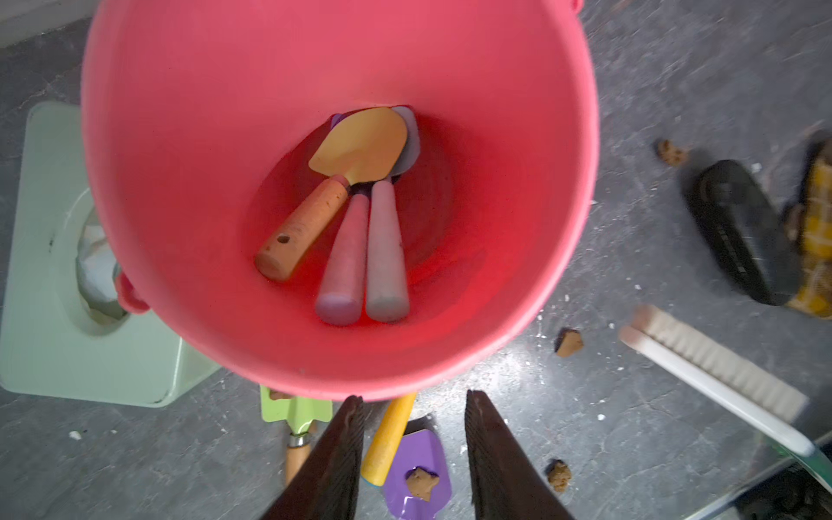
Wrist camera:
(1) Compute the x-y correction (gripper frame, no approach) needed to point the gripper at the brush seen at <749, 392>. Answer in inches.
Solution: 6.9 in right and 1.7 in down
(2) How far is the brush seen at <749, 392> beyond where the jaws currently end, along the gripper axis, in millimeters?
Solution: 41 mm
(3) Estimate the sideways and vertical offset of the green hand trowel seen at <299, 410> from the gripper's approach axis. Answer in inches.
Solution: 4.5 in left and 6.8 in down
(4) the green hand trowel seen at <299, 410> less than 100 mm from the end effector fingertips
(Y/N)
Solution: N
